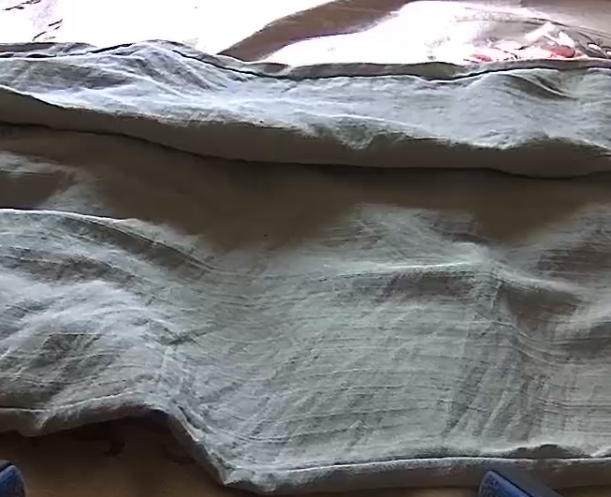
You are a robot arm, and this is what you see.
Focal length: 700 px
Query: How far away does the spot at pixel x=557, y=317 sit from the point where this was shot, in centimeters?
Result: 26.2
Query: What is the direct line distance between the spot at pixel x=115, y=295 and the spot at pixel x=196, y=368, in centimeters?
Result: 4.0
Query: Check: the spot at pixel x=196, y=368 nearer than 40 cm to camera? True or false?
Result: true
